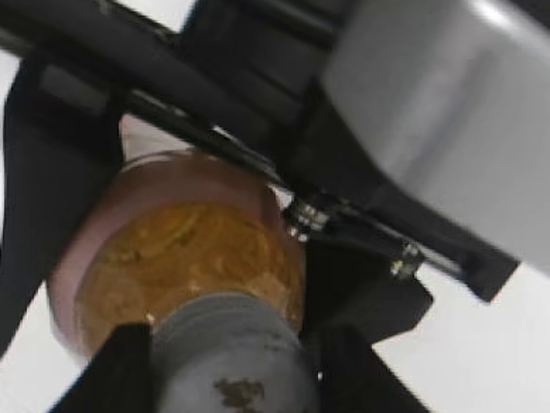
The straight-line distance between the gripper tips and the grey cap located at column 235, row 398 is 0.010 m.
